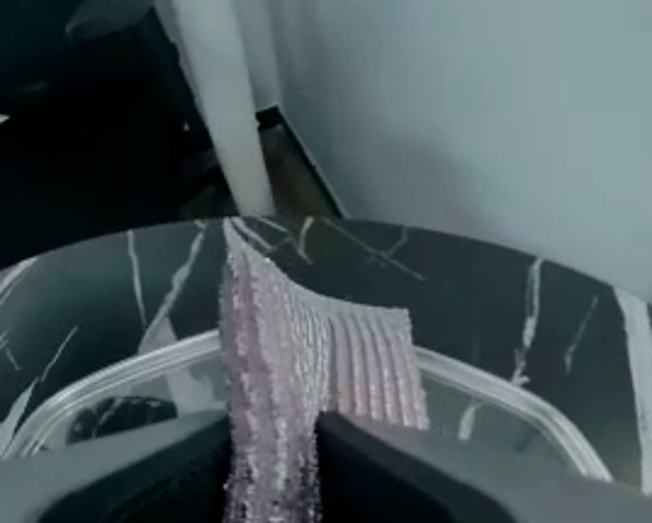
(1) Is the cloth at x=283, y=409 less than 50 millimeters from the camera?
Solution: no
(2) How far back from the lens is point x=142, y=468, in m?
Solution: Looks like 0.066 meters.
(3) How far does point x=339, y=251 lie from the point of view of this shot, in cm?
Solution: Maybe 18.7 centimeters.
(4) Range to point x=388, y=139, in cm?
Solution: The depth is 52.8 centimeters.
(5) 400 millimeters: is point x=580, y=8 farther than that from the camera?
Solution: no
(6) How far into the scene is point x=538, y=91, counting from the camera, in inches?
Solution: Maybe 10.1 inches.
